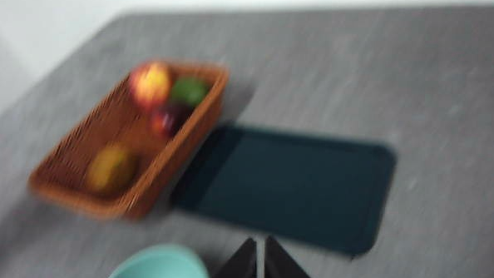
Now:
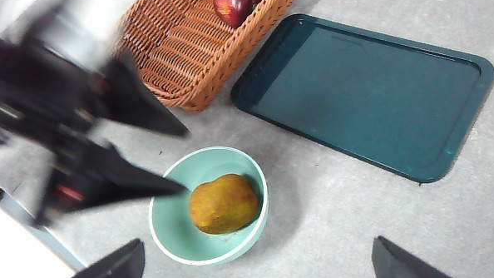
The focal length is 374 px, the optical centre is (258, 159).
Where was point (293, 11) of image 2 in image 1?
[221, 122]
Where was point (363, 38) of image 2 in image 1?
[283, 138]
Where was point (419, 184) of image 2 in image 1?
[351, 259]
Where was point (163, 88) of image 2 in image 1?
[102, 204]
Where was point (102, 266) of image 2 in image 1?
on the gripper
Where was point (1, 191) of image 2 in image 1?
out of view
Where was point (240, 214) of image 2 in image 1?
out of view
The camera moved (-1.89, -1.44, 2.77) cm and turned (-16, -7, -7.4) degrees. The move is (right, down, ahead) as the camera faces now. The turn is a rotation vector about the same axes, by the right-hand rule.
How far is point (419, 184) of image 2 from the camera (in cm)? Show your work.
Match in image 1: (351, 259)
Lens distortion: small
Without the rotation = (351, 259) rotated by (16, 7, 7.4) degrees = (390, 168)
Disparity in x = 390 - 419 = -29 px
Pixels from centre = 390 - 258 = 132 px
Depth = (focal length · move right - pixels from centre · move ahead) / disparity = (374 · (-1.89) - 132 · 2.77) / (-29) = (-706.86 - 365.64) / (-29) = -1072.5 / (-29) = 37.0 cm
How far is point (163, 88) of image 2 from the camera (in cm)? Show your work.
Match in image 1: (102, 204)
Lens distortion: small
Without the rotation = (102, 204) rotated by (16, 7, 7.4) degrees = (154, 82)
Disparity in x = 154 - 163 = -9 px, too small to triangulate
Estimated depth ≈ 51.2 cm
